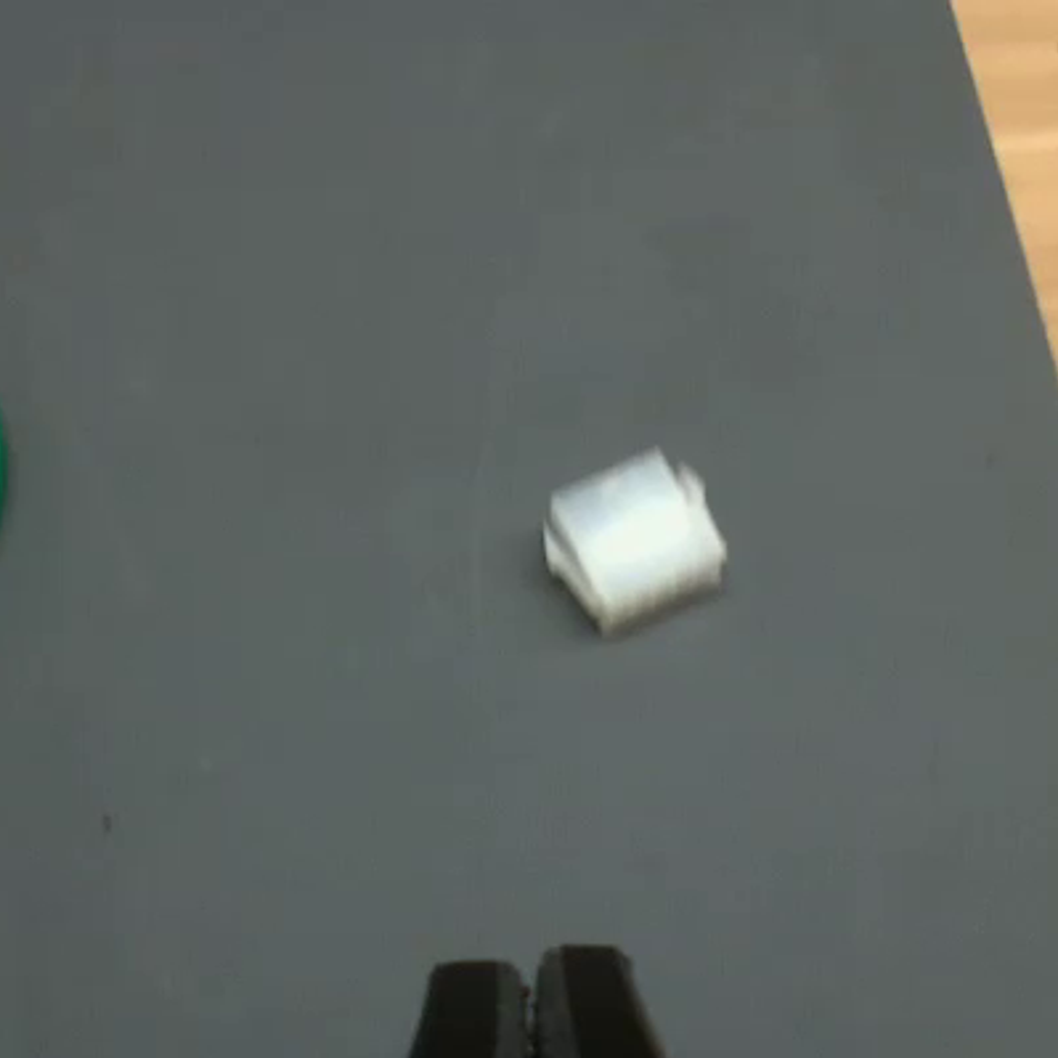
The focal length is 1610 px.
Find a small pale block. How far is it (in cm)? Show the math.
Position in the image: (637, 547)
Edges: (554, 574), (710, 508)
Apparent size = √((710 − 554)² + (574 − 508)²) = 169 px
Physical size ≈ 3.1 cm
Distance = focal length × physical size ÷ apparent size = 1610 × 3.1 ÷ 169 = 29.5 cm
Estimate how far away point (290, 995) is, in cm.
27.0
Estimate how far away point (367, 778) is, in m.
0.285
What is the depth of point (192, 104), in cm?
35.0
